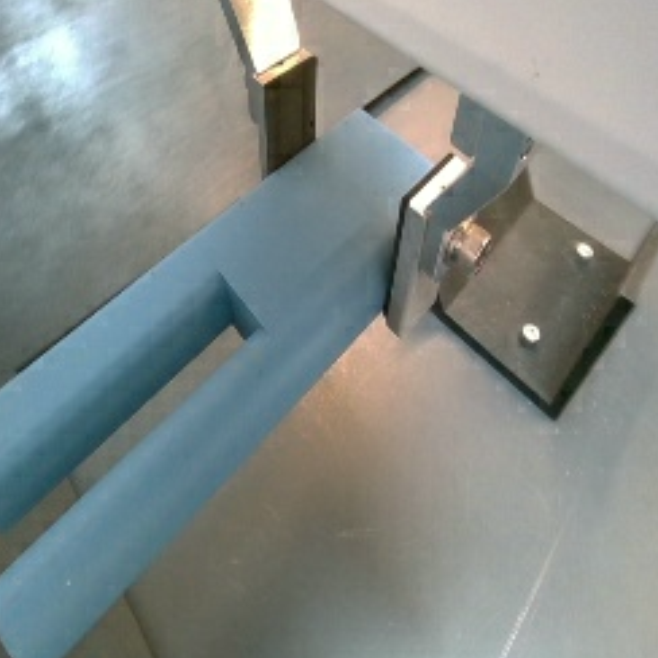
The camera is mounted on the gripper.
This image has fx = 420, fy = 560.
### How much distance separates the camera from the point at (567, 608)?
Approximately 7.6 in

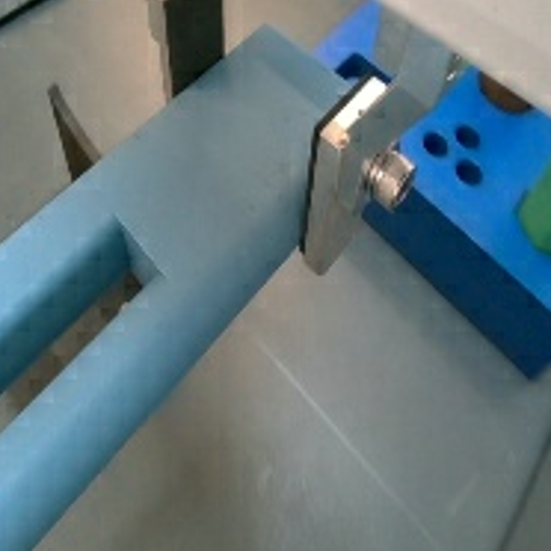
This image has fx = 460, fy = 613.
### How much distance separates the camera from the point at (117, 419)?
Approximately 4.0 in

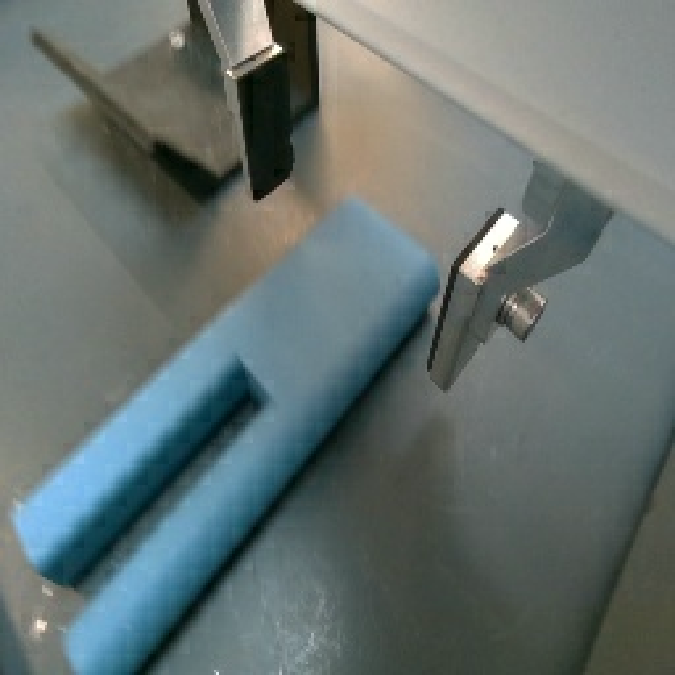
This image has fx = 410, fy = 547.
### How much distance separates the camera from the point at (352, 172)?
Approximately 8.6 in

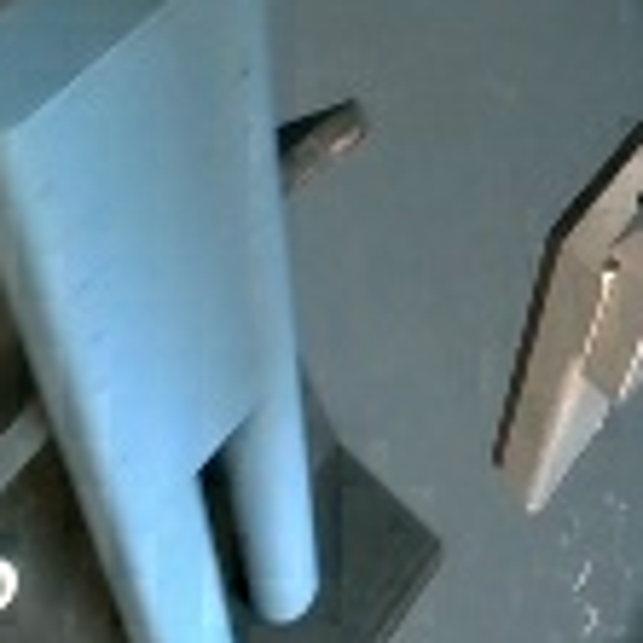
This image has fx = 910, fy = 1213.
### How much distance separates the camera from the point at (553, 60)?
Approximately 13.3 in

